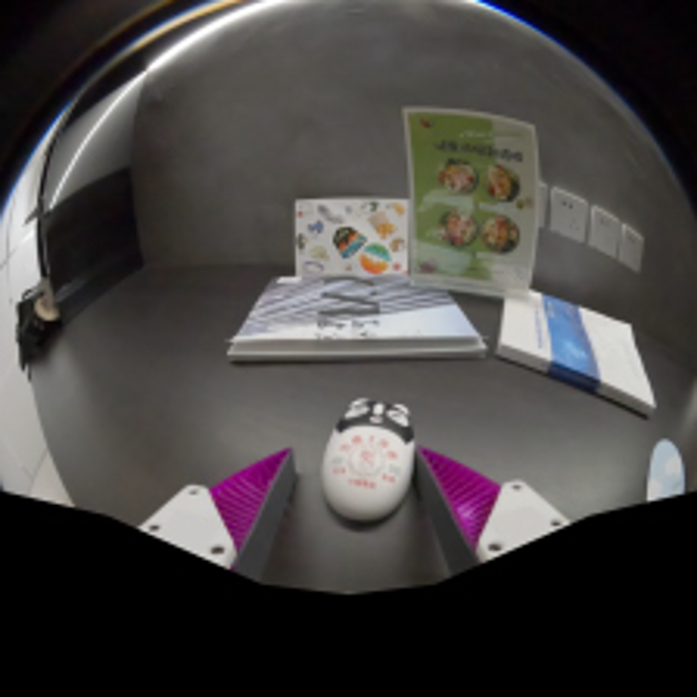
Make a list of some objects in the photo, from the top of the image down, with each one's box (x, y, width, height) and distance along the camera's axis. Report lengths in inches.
green menu sheet: [405, 109, 133, 187]; 12.4 in
white book: [227, 277, 258, 84]; 13.9 in
white panda computer mouse: [320, 398, 94, 125]; 5.6 in

